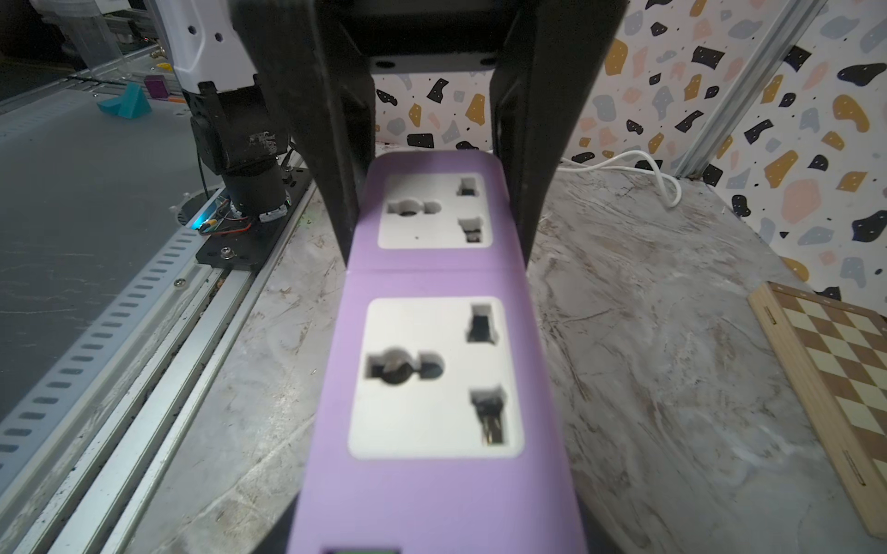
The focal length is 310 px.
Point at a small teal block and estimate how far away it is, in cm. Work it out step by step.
Position in the image: (130, 106)
Opposite edges: (109, 113), (144, 95)
Size in pixels = sqrt((144 - 109)^2 + (113 - 95)^2) = 39 px
True size ≈ 6.5 cm
Depth = focal length * true size / size in pixels = 310 * 6.5 / 39 = 51.7 cm
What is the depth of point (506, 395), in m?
0.06
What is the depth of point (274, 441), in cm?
23.9
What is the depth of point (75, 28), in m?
0.59
